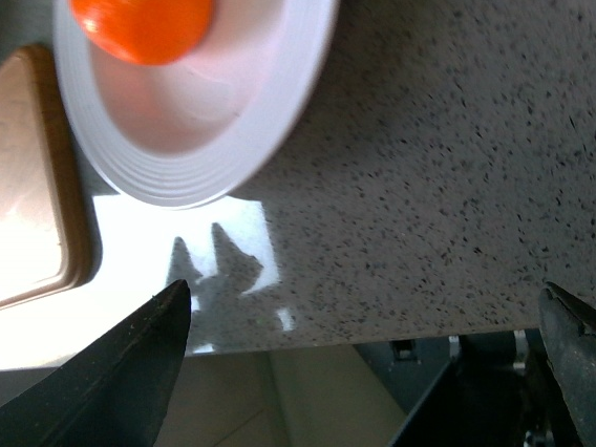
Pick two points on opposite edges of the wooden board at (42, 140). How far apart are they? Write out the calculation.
Real size ~ 21.3 cm
Opposite edges: (42, 47), (42, 295)
Size in pixels = 295 - 47 = 248 px
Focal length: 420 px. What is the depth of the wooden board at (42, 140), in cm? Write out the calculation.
Distance from the camera = focal length * real size / size in pixels = 420 * 21.3 / 248 = 36.1 cm
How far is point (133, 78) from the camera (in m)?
0.258
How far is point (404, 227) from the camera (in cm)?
19.5
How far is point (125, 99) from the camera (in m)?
0.255
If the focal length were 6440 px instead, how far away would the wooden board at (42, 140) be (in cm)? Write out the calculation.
Distance from the camera = focal length * real size / size in pixels = 6440 * 21.3 / 248 = 553.1 cm
